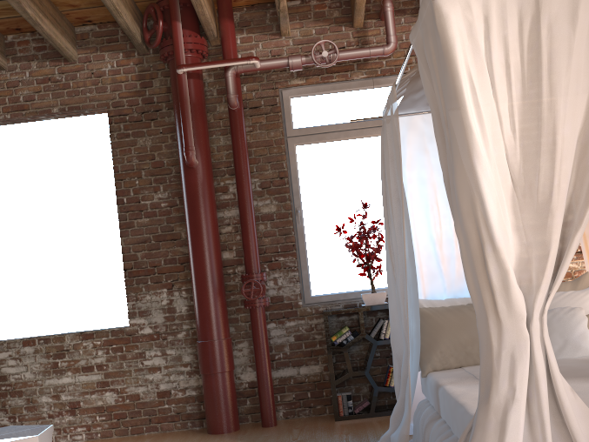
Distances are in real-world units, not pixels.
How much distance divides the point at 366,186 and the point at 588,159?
3607 mm

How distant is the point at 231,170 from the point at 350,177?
969mm

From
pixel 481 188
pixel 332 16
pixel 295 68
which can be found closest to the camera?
pixel 481 188

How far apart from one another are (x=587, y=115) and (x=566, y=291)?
2294 millimetres

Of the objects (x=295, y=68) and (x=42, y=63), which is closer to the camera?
(x=295, y=68)

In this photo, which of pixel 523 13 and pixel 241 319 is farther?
pixel 241 319

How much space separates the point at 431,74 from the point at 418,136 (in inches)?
78.2

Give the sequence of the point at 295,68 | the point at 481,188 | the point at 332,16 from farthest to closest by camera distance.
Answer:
the point at 332,16, the point at 295,68, the point at 481,188

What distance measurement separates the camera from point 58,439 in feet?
20.2

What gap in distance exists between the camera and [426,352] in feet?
14.8

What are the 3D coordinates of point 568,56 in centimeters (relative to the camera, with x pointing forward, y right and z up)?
(267, 95, 57)

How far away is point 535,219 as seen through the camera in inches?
106

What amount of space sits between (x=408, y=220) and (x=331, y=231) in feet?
6.36

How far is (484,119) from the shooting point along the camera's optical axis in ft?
8.75

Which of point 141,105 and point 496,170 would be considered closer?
point 496,170

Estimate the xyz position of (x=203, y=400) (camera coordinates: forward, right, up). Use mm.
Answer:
(6144, -730, -1451)

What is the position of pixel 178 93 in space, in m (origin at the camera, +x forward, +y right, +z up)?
(5.86, -0.88, 0.96)

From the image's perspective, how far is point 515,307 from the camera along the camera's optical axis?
8.58 ft

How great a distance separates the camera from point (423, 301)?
4.85 meters

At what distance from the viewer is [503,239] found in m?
2.63

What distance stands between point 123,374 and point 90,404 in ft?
1.18

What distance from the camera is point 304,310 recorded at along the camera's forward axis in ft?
20.2

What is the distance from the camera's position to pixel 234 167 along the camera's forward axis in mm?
6057
